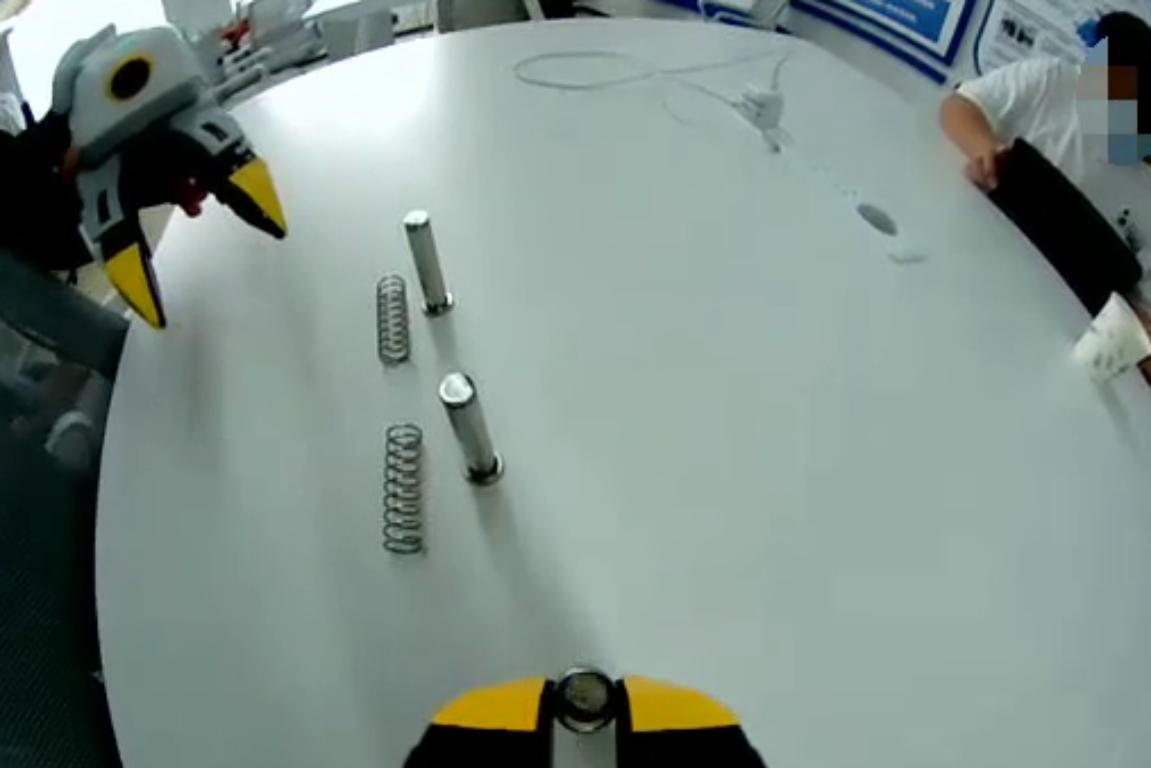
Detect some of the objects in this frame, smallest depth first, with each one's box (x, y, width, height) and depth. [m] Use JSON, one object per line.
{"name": "metal spring", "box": [381, 423, 44, 131], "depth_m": 0.182}
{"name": "metal spring", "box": [375, 275, 36, 91], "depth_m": 0.222}
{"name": "white power strip", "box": [736, 84, 49, 68], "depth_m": 0.342}

